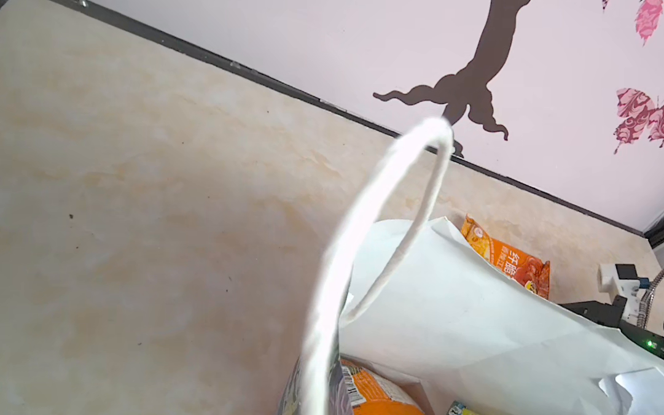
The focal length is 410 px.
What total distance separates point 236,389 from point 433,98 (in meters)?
0.49

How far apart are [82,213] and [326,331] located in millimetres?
379

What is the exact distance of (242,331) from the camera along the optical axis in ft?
1.29

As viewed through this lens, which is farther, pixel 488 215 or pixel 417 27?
pixel 488 215

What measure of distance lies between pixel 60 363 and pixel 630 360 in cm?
38.8

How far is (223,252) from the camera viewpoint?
1.430 feet

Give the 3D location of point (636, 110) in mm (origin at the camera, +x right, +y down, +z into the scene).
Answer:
(533, -160, 646)

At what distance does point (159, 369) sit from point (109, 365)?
0.03 metres

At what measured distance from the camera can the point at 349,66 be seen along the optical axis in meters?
0.62

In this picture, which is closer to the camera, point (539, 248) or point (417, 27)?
point (417, 27)

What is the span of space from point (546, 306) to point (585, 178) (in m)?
0.70

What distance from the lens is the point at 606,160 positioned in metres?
0.72

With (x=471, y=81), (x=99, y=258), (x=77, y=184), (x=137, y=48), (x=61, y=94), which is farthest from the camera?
(x=471, y=81)

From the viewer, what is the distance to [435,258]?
0.642 ft

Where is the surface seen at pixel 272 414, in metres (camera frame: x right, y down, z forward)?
(-0.048, 0.168, 0.360)

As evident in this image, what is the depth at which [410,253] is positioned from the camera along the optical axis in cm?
19.7

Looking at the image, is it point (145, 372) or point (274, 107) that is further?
point (274, 107)

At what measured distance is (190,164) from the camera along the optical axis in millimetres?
483

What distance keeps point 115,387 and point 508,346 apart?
29.2cm

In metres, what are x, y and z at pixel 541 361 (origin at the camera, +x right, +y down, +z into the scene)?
(0.130, 0.089, 0.229)

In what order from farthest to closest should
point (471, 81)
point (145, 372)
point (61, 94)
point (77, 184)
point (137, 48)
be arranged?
point (471, 81)
point (137, 48)
point (61, 94)
point (77, 184)
point (145, 372)

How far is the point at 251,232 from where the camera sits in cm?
45.9

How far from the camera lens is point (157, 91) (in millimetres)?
525
